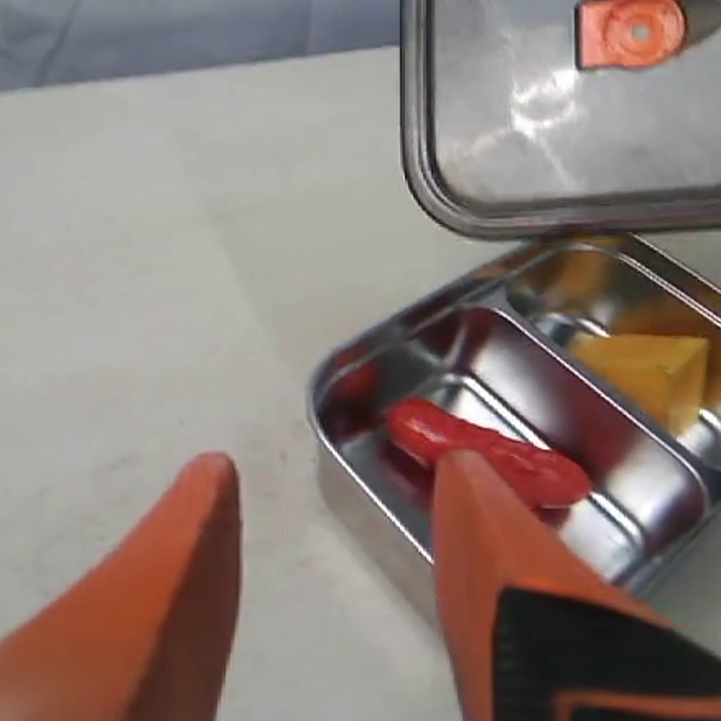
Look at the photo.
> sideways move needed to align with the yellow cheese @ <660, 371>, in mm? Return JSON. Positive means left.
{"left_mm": -159}
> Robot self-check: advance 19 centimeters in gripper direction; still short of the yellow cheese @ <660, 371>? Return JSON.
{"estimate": true}
